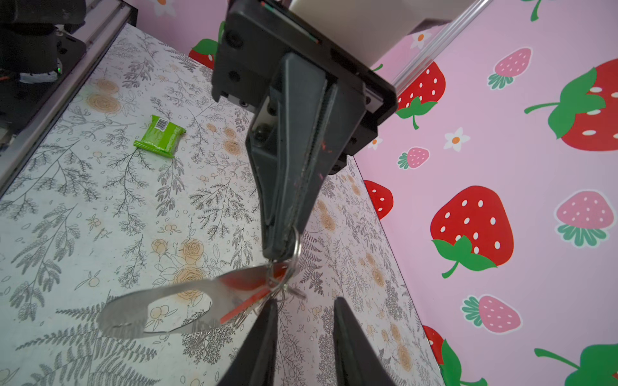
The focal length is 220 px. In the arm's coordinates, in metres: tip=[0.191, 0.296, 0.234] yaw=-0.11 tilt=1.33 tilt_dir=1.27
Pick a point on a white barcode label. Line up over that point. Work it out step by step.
White barcode label: pixel (162, 124)
Going straight down, the gripper lands at: (164, 377)
Gap right in the image ~ -0.135 m
Gap up in the image ~ 0.296 m
Image right, in the arm's axes = (cos(yaw), sin(yaw)) = (cos(-0.11), sin(-0.11)) = (0.994, -0.110)
Image up, in the arm's axes = (-sin(yaw), cos(yaw)) = (0.110, 0.994)
Move = gap right * image right + gap up * image up = -0.135 * (0.994, -0.110) + 0.296 * (0.110, 0.994) = (-0.102, 0.309) m
New position = tip + move = (0.191, 0.296) + (-0.102, 0.309) = (0.089, 0.605) m
Distance to move = sqrt((-0.102)**2 + 0.309**2) = 0.325 m
Already lined up (within 0.02 m)? 0.325 >= 0.02, so no
